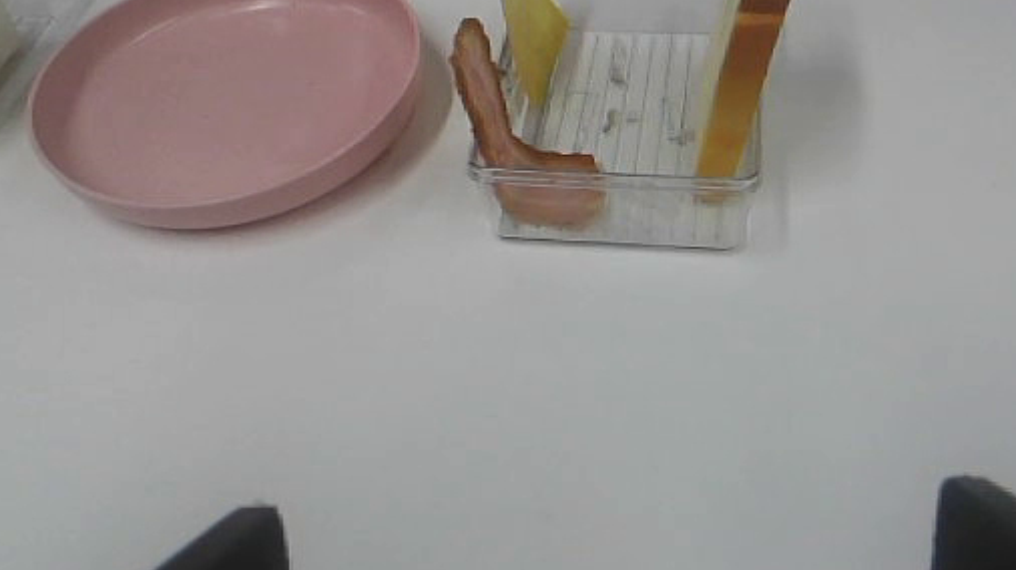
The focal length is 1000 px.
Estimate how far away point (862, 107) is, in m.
0.539
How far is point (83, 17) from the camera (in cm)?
62.6
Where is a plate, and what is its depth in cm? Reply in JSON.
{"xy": [239, 87], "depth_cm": 56.6}
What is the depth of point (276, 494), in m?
0.404
